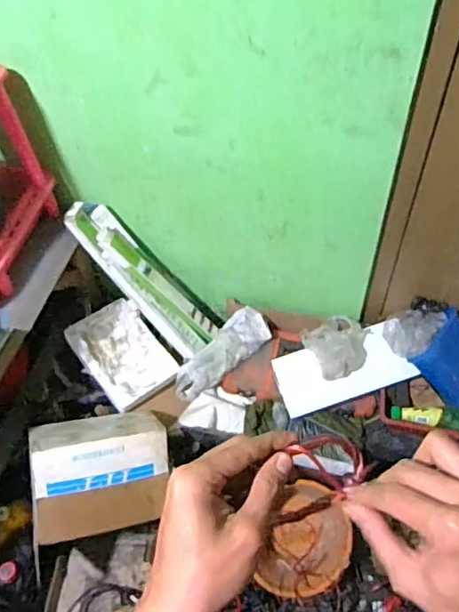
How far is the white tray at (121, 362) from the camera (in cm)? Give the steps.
Edge pixels: (92, 313), (153, 395)
True span: about 25.8 cm
Span in pixels = sqrt((153 - 92)^2 + (395 - 313)^2) = 102 px
Focal length: about 540 px
Depth = focal length * true span / span in pixels = 540 * 25.8 / 102 = 136.6 cm
